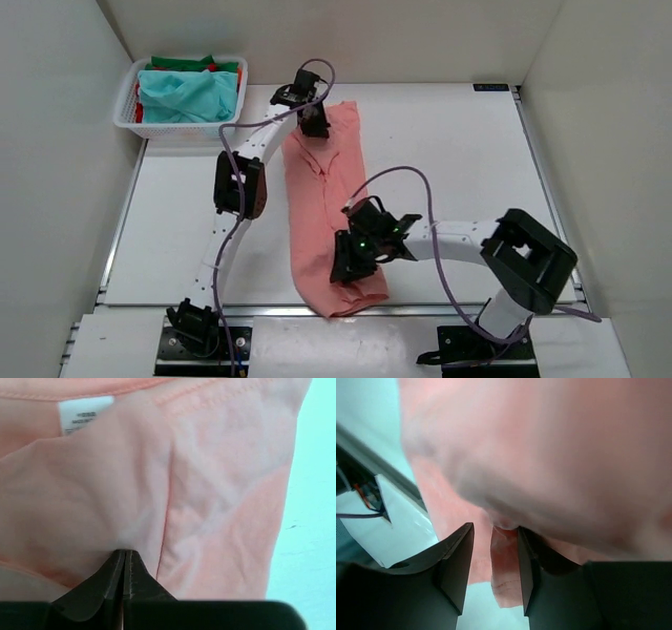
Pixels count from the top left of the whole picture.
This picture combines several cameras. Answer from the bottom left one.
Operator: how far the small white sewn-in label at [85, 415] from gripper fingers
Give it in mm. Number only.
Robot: 71
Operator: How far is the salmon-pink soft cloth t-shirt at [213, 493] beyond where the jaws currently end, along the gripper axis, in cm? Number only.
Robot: 3
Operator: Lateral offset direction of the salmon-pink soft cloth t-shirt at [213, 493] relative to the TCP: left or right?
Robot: right
